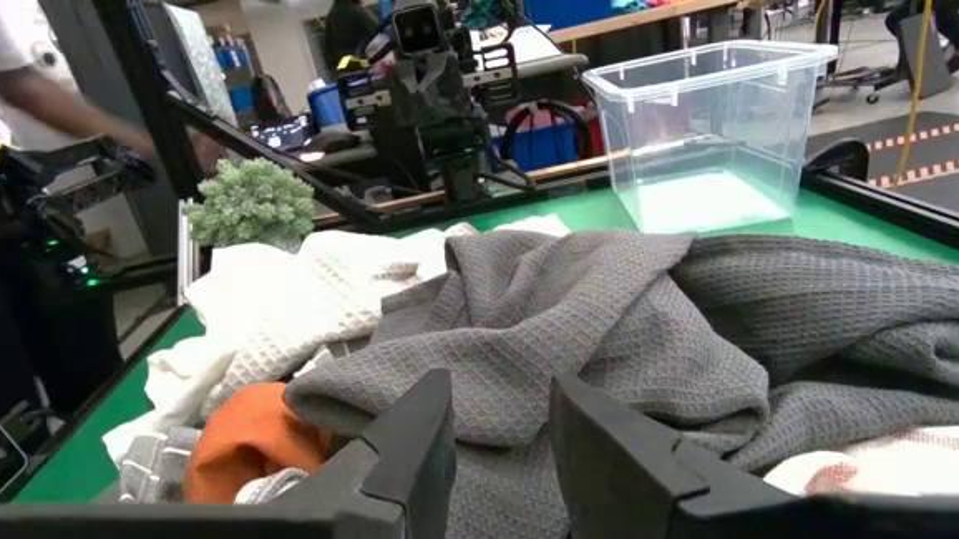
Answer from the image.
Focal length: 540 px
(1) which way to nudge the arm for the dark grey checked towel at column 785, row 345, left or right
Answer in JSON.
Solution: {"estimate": "right"}
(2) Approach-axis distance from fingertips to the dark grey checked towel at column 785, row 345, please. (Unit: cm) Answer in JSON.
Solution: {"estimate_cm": 12.8}
